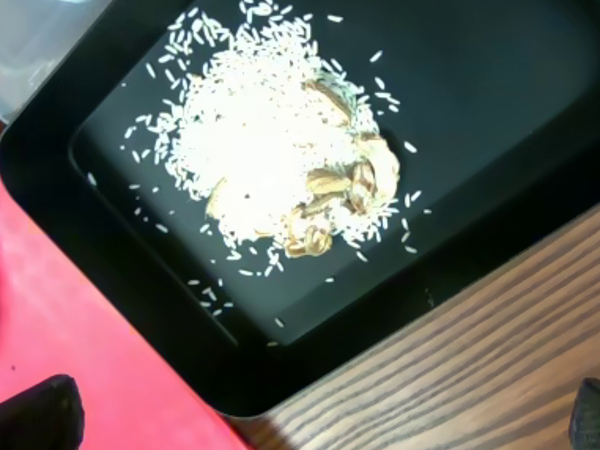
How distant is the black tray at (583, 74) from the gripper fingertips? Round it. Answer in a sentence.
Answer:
The separation between the fingertips and the black tray at (583, 74) measures 19 centimeters.
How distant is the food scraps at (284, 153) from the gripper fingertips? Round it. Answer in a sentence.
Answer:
The separation between the fingertips and the food scraps at (284, 153) measures 17 centimeters.
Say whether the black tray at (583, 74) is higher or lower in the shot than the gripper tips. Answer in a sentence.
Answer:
The black tray at (583, 74) is higher in the shot.
